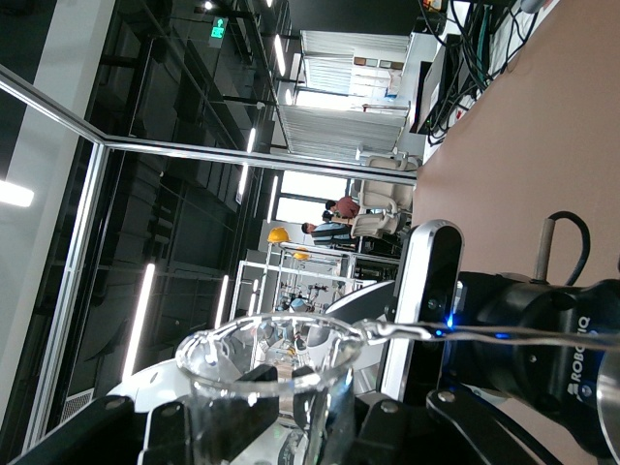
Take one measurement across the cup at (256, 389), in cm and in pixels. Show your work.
Real size: about 4.4 cm
Edge pixels: (191, 389), (352, 389)
Size in the image = 352 - 191 = 161 px
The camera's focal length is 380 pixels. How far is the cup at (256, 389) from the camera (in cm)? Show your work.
Depth = focal length * real size / size in the image = 380 * 4.4 / 161 = 10.4 cm
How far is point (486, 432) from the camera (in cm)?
8.8
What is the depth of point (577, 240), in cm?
39.0
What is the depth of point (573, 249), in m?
0.397
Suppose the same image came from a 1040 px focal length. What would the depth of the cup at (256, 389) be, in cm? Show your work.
Depth = focal length * real size / size in the image = 1040 * 4.4 / 161 = 28.4 cm
